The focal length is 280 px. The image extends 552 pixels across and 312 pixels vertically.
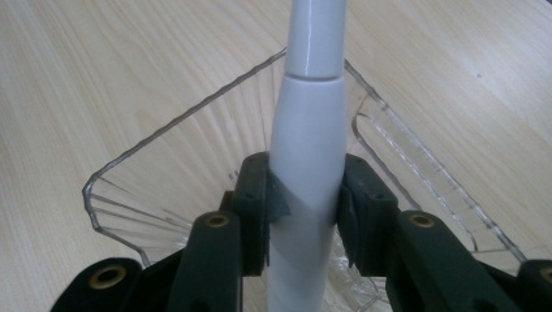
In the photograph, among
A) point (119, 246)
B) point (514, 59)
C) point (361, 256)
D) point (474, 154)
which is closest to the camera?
point (361, 256)

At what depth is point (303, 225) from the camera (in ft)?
0.296

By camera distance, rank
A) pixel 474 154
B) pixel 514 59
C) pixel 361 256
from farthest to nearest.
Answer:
pixel 514 59 > pixel 474 154 > pixel 361 256

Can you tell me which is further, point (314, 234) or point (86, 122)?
point (86, 122)

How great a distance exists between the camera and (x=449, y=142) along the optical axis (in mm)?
206

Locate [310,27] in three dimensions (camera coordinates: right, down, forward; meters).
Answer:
(0.009, -0.033, 0.072)

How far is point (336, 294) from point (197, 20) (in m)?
0.241

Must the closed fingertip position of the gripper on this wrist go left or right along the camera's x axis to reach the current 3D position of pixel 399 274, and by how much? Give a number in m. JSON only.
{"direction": "right", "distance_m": 0.021}

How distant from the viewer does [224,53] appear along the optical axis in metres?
0.234

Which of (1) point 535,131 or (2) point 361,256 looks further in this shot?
(1) point 535,131

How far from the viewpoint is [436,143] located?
0.676 feet

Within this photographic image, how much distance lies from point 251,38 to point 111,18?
128mm

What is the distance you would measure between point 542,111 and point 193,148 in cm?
26.5

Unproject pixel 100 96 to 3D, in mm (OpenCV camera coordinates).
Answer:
(-137, -46, 221)

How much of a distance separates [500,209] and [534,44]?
0.501 feet

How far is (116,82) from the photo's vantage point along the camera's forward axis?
225mm

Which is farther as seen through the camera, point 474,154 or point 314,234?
point 474,154

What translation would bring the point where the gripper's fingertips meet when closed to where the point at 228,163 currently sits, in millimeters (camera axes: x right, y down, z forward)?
(-42, -1, 89)

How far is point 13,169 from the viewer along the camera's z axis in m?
0.201

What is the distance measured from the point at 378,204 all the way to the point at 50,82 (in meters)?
0.268

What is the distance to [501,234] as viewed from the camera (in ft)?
0.602

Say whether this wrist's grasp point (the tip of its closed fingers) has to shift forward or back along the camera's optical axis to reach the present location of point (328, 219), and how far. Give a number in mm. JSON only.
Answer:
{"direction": "back", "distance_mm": 21}

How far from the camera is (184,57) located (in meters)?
0.233

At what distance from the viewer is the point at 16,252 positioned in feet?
0.594

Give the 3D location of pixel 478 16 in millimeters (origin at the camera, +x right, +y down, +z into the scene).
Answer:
(179, -123, 248)

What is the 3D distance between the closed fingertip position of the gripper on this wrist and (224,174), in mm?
97

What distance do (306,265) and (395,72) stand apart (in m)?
0.188
